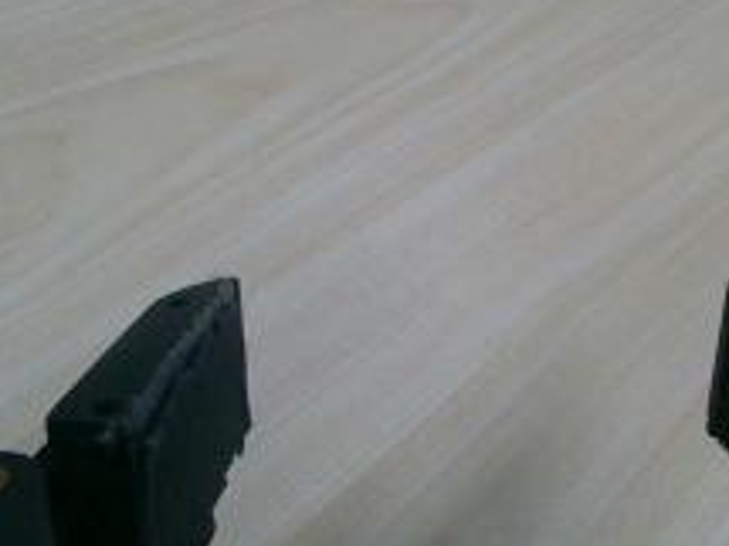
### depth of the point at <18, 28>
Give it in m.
Around 0.203 meters.

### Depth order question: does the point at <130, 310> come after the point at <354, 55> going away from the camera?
No.

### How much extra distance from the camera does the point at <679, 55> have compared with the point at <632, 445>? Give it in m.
Around 0.090 meters.

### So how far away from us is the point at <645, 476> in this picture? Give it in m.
Around 0.152 meters.

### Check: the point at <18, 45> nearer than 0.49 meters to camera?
Yes.

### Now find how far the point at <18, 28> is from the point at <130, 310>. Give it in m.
Around 0.096 meters.

